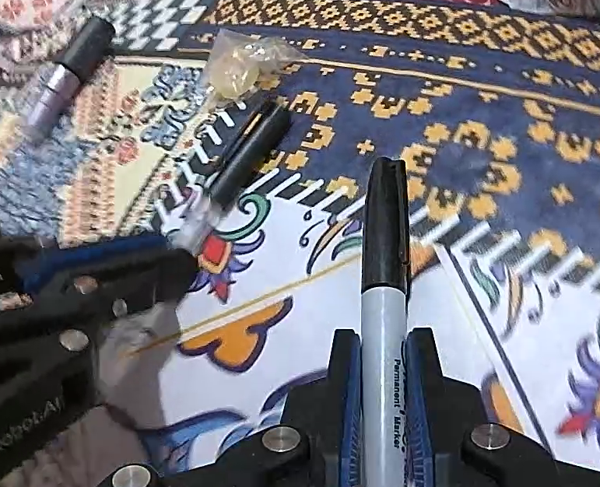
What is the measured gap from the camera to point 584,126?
144mm

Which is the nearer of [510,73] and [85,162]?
[510,73]

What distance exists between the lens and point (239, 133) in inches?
7.80

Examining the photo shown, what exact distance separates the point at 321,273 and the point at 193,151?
90mm

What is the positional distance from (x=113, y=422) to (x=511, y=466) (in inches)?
5.41

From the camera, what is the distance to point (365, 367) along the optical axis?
0.370 ft

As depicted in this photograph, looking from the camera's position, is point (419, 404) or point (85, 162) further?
point (85, 162)

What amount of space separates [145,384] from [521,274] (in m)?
0.129

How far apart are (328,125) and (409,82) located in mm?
38

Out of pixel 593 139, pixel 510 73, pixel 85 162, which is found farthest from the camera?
pixel 85 162

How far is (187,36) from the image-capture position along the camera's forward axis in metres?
0.260

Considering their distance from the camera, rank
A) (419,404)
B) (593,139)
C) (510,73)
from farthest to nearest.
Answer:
(510,73) > (593,139) > (419,404)

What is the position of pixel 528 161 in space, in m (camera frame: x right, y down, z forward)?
(0.076, -0.028, 0.146)

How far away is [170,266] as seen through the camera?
157 millimetres

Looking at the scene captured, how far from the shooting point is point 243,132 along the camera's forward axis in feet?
0.621

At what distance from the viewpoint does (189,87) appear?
23.1 cm

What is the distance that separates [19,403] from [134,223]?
0.125m

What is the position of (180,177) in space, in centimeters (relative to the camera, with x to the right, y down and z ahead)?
(-5.1, -2.7, 19.9)

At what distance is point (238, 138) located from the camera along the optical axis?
0.619 ft

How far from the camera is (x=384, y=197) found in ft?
0.464

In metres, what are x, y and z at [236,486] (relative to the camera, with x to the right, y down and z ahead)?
(-0.011, 0.039, 0.070)

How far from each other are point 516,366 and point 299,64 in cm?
15.9

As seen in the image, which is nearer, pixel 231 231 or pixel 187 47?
pixel 231 231
